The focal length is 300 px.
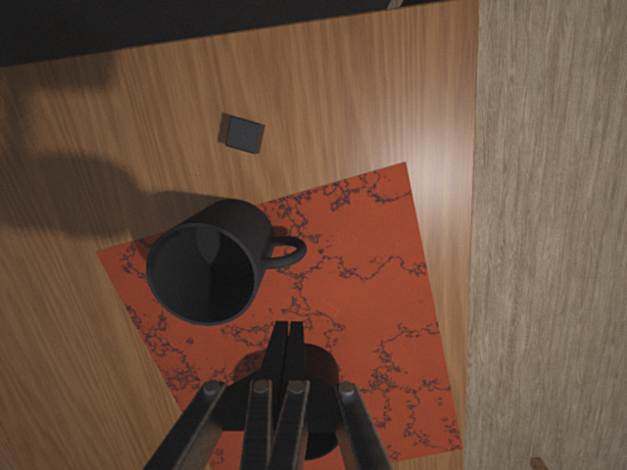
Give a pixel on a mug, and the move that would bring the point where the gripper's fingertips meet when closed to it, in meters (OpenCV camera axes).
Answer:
(215, 262), offset (-0.097, -0.012, 0.200)

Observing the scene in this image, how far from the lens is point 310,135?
295mm

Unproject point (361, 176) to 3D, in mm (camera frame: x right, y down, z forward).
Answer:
(49, -59, 305)

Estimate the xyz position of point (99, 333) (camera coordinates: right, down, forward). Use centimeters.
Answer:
(-25.9, 11.9, 36.7)

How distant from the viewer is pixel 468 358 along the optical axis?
1238 millimetres

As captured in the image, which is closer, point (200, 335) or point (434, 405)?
point (200, 335)

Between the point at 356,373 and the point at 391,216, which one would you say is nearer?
the point at 391,216

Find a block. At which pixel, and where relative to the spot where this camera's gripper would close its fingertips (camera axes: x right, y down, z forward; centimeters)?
(245, 135), offset (-5.0, -13.1, 13.9)

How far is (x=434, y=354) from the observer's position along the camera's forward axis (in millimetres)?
368

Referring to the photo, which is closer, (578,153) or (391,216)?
(391,216)

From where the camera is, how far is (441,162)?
30.1 centimetres

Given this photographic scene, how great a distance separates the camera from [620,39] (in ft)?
2.935

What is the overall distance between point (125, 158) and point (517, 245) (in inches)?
47.93

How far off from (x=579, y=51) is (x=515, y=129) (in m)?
0.265

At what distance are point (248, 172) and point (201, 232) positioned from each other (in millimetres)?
82

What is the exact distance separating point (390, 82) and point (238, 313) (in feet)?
0.807

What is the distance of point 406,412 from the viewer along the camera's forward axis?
15.56 inches

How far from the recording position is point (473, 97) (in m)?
0.283

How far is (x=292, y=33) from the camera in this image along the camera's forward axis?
270 millimetres
